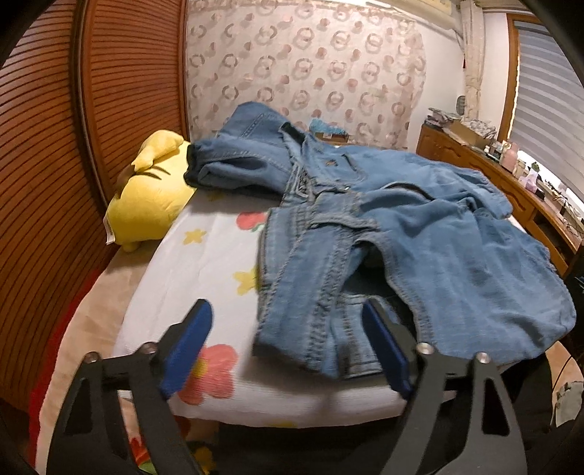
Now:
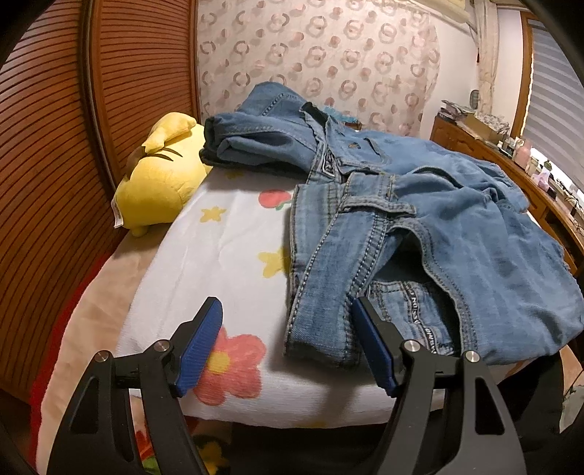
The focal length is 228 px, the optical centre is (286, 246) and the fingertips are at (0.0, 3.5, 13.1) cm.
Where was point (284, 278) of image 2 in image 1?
[255, 296]
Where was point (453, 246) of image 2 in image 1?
[418, 260]
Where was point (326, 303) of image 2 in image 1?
[292, 312]
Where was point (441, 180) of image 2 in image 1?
[410, 194]
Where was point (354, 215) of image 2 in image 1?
[320, 230]
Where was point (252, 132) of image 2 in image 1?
[229, 158]
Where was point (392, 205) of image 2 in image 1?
[356, 221]
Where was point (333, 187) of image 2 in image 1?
[302, 210]
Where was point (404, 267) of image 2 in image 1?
[371, 279]
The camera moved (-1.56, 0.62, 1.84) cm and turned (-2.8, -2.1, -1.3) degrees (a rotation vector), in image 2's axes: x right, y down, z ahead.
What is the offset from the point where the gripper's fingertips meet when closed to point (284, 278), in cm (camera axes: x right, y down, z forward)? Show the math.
Match in image 1: (255, 296)
Lens distortion: small
Corrected for the turn = (255, 296) rotated by (2.8, 2.1, 1.3) degrees = (263, 284)
Parallax in x = 263 - 284 = -21 px
Pixels from centre = 263 - 286 = -23 px
Depth = (focal length * move right - pixels from centre * move ahead) / parallax = (228 * (-1.56) - (-23) * 1.84) / (-21) = (-355.68 - (-42.32)) / (-21) = -313.36 / (-21) = 14.9 cm
Right of the camera = (x - centre x) * depth / focal length = (284 - 286) * 14.9 / 228 = -0.1 cm
Down from the camera = (y - centre y) * depth / focal length = (278 - 246) * 14.9 / 228 = 2.1 cm
From the fingertips = (right, down, depth) - fingertips = (-0.1, 2.1, 14.9) - (0.0, 3.5, 13.1) = (-0.1, -1.4, 1.8) cm
Would closing now pinch that exact spot? no
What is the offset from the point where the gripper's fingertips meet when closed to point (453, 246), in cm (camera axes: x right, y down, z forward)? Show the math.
Match in image 1: (418, 260)
Lens distortion: too large to triangulate
Depth ≈ 14.5 cm
Right of the camera ≈ 13.4 cm
Down from the camera ≈ 0.0 cm
From the fingertips = (right, down, depth) - fingertips = (13.4, 0.0, 14.5) - (0.0, 3.5, 13.1) = (13.4, -3.5, 1.4) cm
Would closing now pinch that exact spot? no
